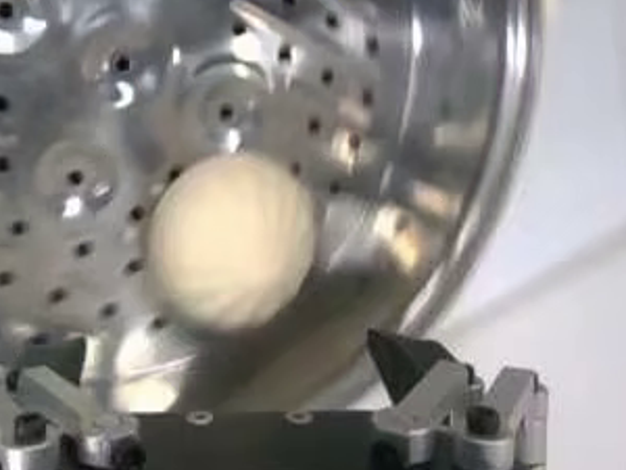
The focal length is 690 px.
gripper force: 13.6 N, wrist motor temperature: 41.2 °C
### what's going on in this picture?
a robot gripper is over a shiny perforated metal container with a round, cream-coloured bun-like item in it, all on a white surface.

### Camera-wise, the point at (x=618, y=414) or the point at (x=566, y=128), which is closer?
Out of the point at (x=618, y=414) and the point at (x=566, y=128), closest to the camera is the point at (x=618, y=414).

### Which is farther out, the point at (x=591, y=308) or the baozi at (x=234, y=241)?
Seen from the camera, of the point at (x=591, y=308) and the baozi at (x=234, y=241) the further one is the point at (x=591, y=308).

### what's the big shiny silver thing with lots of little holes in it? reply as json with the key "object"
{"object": "metal steamer or strainer"}

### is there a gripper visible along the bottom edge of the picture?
yes, there is

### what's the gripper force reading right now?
13.6 N

